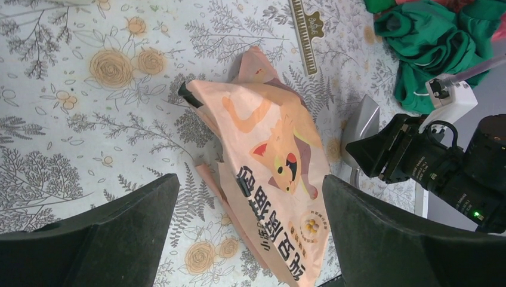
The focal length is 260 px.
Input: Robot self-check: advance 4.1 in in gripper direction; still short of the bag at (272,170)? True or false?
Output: False
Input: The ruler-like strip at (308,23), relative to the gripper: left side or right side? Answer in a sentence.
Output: Aligning the TCP with the ruler-like strip at (308,23) requires a shift to the right.
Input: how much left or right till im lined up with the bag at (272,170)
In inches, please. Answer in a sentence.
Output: Lining my fingers up with the bag at (272,170) takes a sideways move of 0.9 in right.
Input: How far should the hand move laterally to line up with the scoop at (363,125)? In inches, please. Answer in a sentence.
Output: The TCP must translate sideways to align with the scoop at (363,125), by 7.6 in right.
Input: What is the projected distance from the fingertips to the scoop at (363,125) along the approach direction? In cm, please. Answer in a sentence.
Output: The fingertips would draw even with the scoop at (363,125) after a forward move of 23.7 cm.
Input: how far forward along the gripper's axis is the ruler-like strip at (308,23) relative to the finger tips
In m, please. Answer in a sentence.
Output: The ruler-like strip at (308,23) lies ahead of the gripper tips, along the gripper axis, by 0.330 m.
